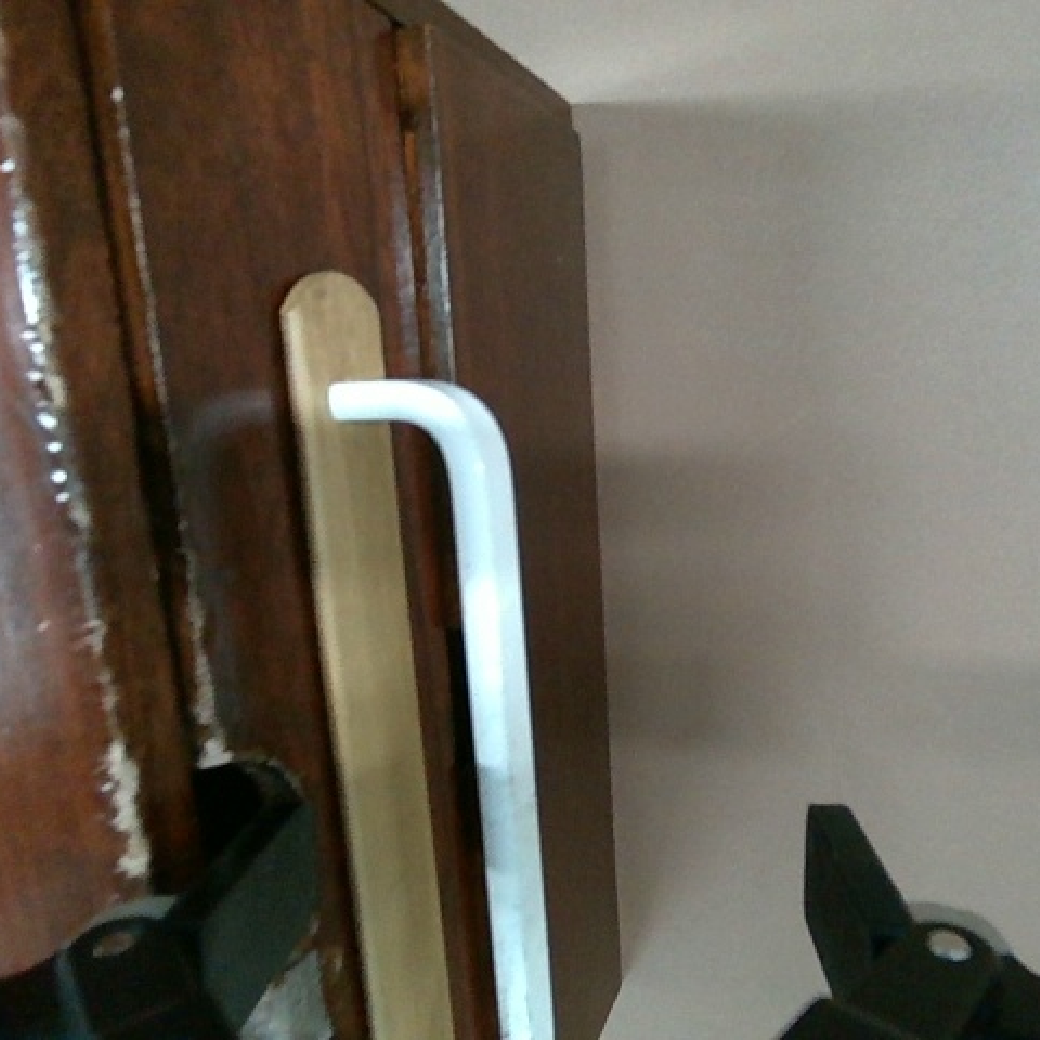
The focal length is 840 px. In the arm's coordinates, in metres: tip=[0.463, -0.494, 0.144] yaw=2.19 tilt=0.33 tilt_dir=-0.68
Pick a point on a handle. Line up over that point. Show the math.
Handle: at (492, 694)
Spot straight below the gripper: (712, 627)
Error right in the image ≈ -0.012 m
Error up in the image ≈ 0.030 m (measured in the arm's xy plane; from this camera angle, the point appears below the landing spot)
Image right, in the arm's axes = (cos(yaw), sin(yaw)) = (cos(2.19), sin(2.19)) = (-0.580, 0.814)
Image up, in the arm's axes = (-sin(yaw), cos(yaw)) = (-0.814, -0.580)
Move = error right × image right + error up × image up = -0.012 × (-0.580, 0.814) + 0.030 × (-0.814, -0.580) = (-0.017, -0.027) m
Target = tip + move = (0.463, -0.494) + (-0.017, -0.027) = (0.446, -0.521) m
Distance to move = √((-0.017)² + (-0.027)²) = 0.032 m
Already lined up (within 0.02 m)? 0.032 ≥ 0.02, so no
